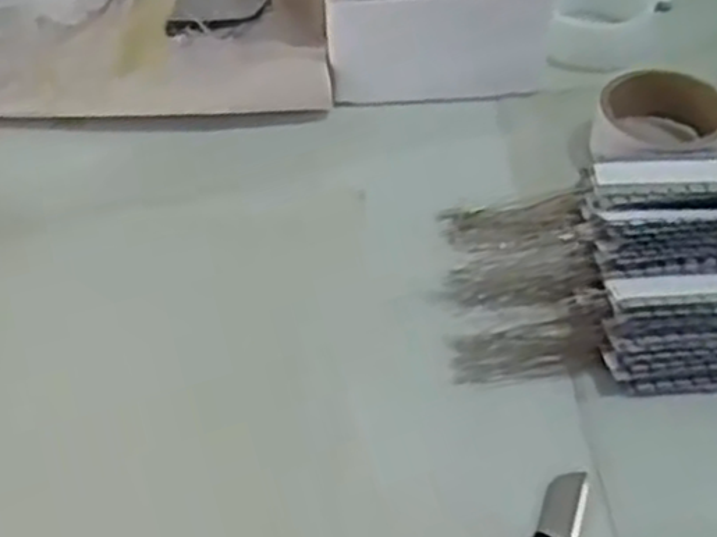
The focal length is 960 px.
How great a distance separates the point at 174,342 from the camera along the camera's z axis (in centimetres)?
62.2

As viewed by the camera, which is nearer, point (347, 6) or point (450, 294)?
point (450, 294)

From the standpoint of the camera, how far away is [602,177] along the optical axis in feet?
2.158

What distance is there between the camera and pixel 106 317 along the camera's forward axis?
0.633m

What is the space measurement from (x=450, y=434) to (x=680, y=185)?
0.730 feet

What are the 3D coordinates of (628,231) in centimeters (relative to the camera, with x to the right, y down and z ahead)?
(15.9, -2.4, 61.4)

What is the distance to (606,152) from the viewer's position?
0.711 metres

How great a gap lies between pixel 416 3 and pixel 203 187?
216mm

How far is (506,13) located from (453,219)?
7.13 inches

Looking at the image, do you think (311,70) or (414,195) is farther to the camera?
(311,70)

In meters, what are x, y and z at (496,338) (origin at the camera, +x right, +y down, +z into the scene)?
(0.081, 0.042, 0.615)

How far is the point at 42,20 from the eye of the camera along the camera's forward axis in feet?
2.592

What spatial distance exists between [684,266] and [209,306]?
0.293 meters

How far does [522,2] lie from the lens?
0.740 meters

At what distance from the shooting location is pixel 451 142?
73.8 cm

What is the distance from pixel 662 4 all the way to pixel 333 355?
0.446 metres

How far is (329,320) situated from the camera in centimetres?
62.1

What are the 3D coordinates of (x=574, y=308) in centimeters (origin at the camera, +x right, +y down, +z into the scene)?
(13.1, 2.3, 63.1)

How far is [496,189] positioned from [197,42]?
0.917 ft

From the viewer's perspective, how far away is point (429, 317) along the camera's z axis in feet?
2.055
